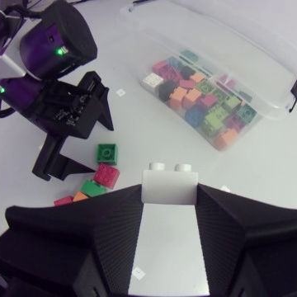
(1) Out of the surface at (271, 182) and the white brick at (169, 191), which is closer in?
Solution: Pretty sure it's the white brick at (169, 191).
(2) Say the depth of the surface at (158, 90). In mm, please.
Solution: 345 mm, roughly.
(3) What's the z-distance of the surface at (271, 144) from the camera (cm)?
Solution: Looks like 32.4 cm.
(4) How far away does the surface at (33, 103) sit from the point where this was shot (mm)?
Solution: 171 mm, roughly.
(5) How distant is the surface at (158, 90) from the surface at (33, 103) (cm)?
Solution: Around 23.4 cm, point to point.
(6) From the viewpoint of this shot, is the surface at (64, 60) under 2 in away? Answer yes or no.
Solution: no
